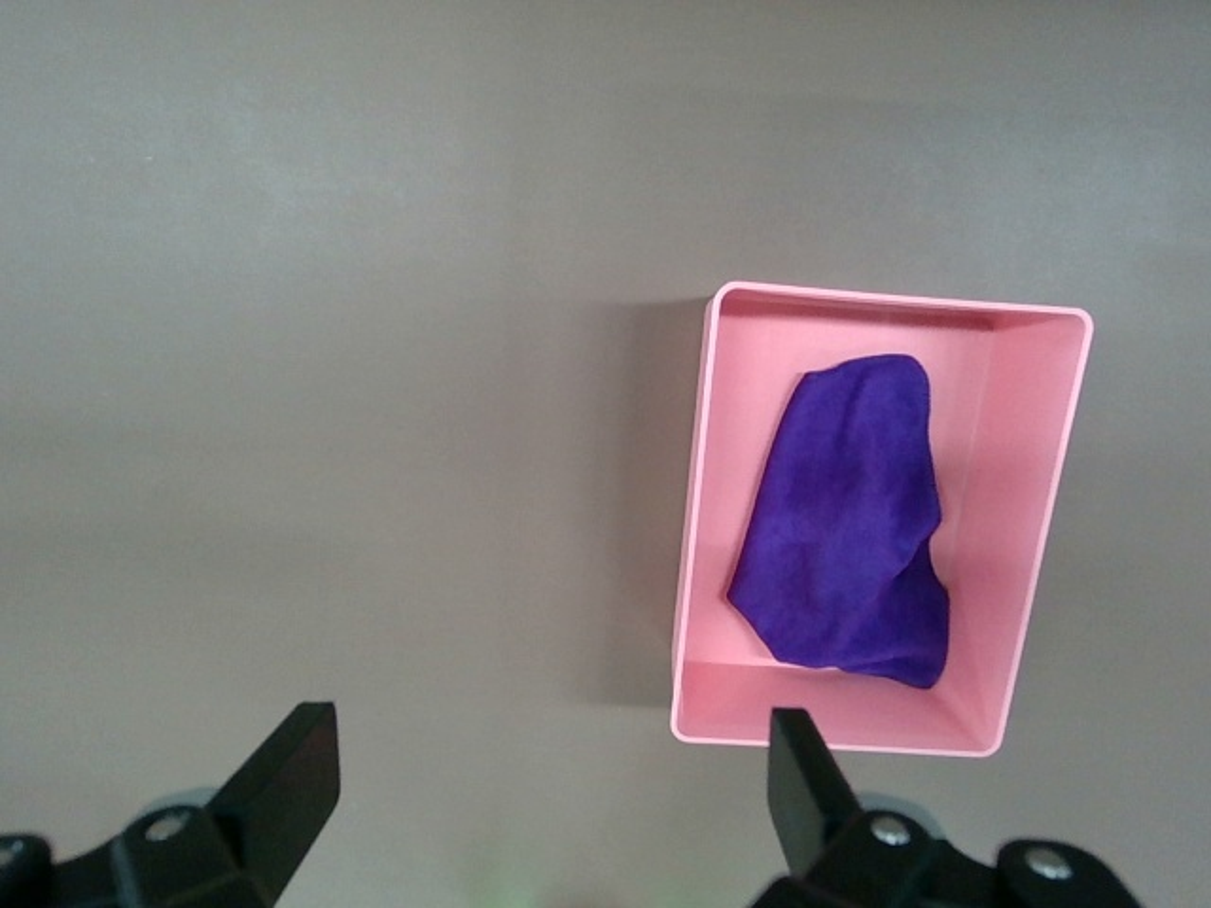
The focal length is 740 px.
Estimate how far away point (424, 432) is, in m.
0.567
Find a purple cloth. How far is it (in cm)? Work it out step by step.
Pixel: (835, 581)
Edges: (829, 666), (886, 356)
Size in the image = √((886 - 829)² + (666 - 356)²) = 315 px
Physical size ≈ 25.1 cm
Distance from the camera = focal length × physical size / size in the image = 740 × 25.1 / 315 = 59.0 cm
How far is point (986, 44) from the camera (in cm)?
50.7
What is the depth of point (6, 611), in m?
0.601
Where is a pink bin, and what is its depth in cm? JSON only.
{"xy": [1003, 364], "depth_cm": 53.9}
